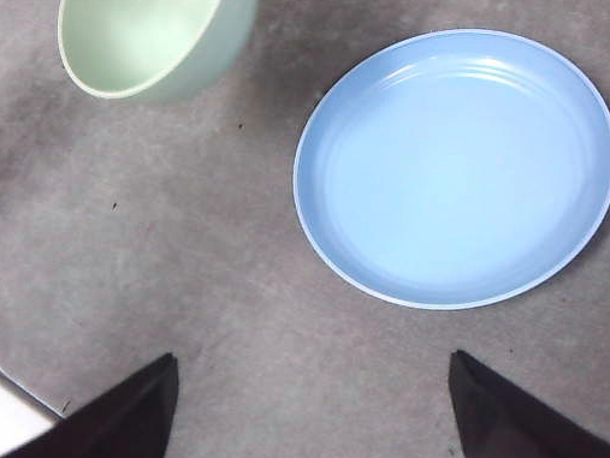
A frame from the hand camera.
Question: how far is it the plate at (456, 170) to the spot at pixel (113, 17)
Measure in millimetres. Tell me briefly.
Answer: Around 246 mm.

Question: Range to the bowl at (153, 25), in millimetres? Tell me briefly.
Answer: Depth: 364 mm.

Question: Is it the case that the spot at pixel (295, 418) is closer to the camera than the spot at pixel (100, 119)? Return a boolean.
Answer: True

